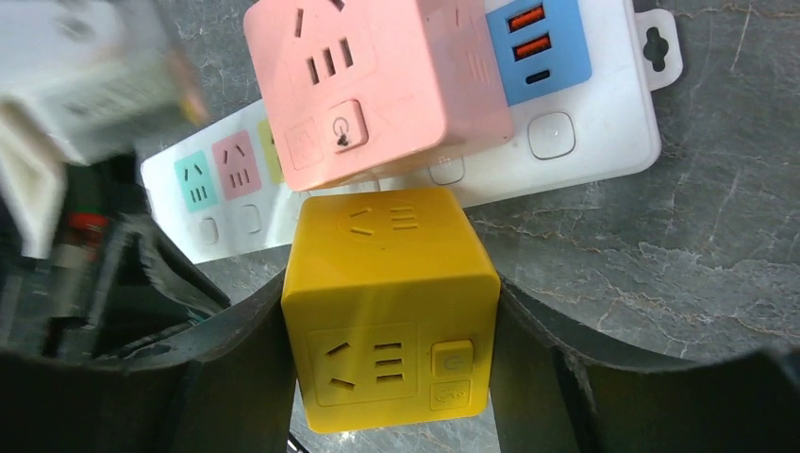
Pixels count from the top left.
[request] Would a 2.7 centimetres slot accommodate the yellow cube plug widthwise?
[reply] No
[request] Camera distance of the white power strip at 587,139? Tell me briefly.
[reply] That's 14.2 centimetres.
